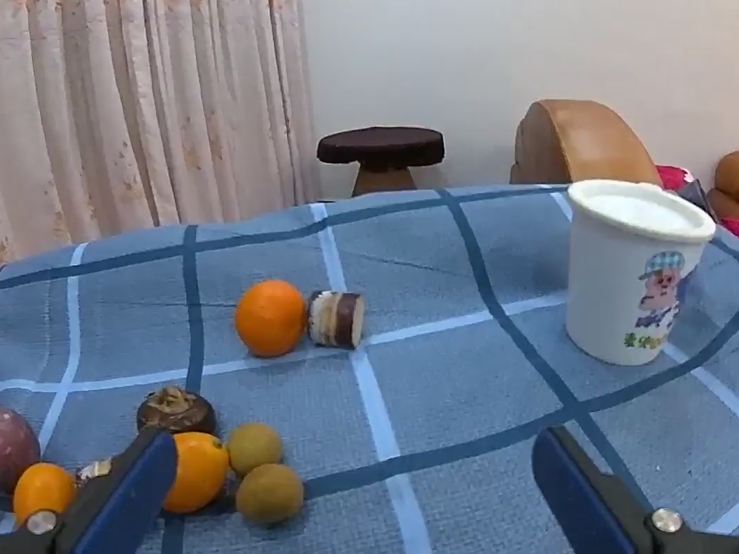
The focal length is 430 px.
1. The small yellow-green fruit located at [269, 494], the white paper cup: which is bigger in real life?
The white paper cup
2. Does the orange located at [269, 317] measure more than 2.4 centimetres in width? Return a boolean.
True
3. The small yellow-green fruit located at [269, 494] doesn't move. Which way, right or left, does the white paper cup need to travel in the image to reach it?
Left
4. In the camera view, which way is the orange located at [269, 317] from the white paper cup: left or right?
Left
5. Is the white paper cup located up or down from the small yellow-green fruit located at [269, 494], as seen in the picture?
Up
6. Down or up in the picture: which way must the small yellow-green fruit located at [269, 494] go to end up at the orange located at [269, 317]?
Up
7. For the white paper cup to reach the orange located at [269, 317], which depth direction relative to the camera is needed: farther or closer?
Farther
